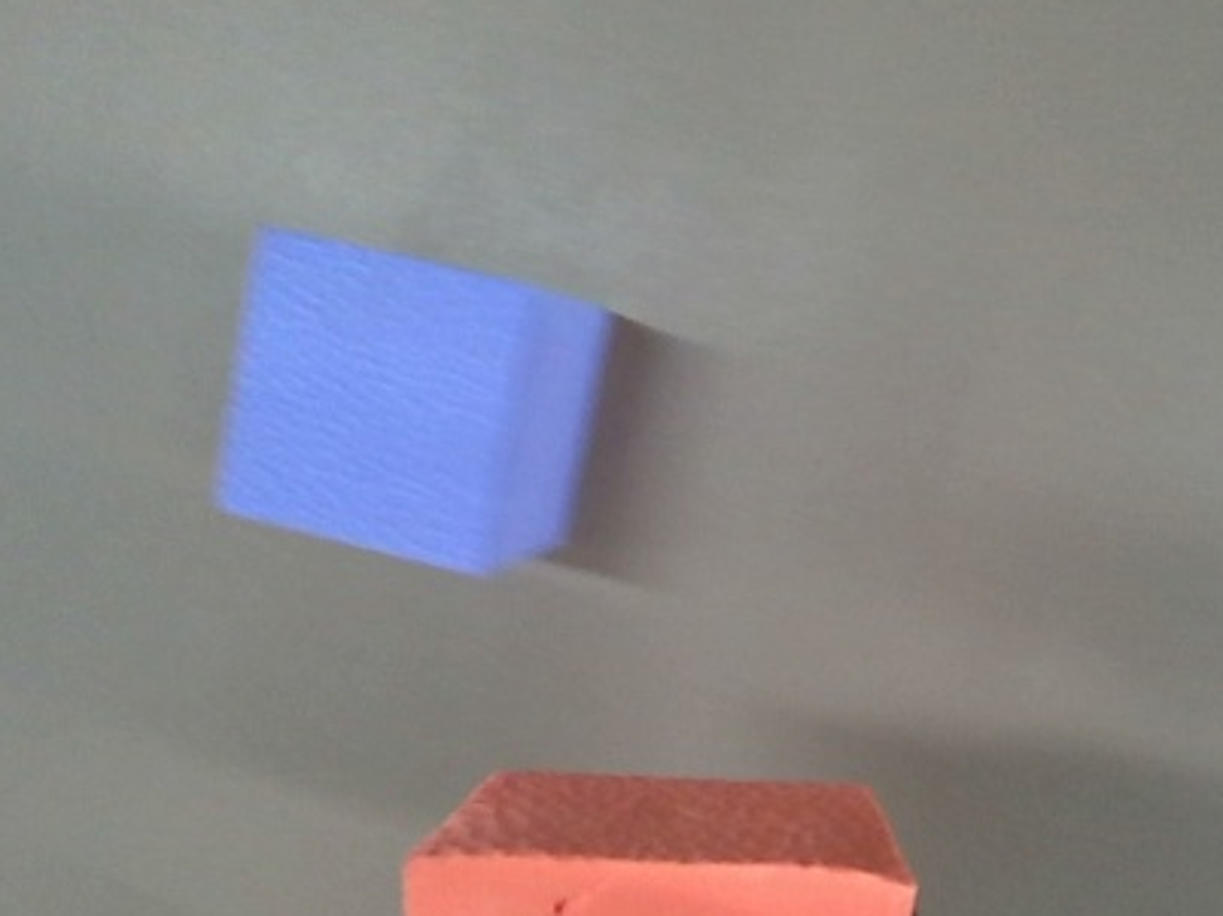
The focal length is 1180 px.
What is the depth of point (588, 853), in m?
0.129
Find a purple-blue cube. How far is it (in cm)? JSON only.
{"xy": [412, 406], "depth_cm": 24.0}
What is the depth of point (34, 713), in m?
0.331
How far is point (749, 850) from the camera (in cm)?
13.5
